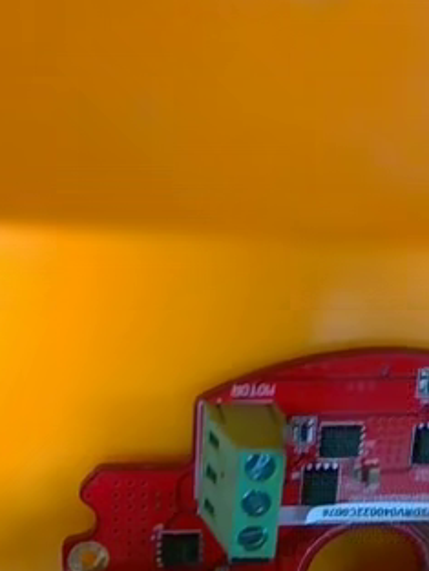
Compute the depth of point (203,205) in camera coordinates. Roughly is fine.
9 cm
Let me check the distance from point (406,181) to point (203,205). Roughly is fine.
3 cm
What's the range from the camera to point (252,444)? Roughly is fine.
9 cm
I want to know how far point (146,108) is from the camera. Roughly is fine.
9 cm
Depth estimate for point (90,168), please. Roughly is fine.
9 cm
What is the depth value of point (287,106)? Roughly is fine.
9 cm
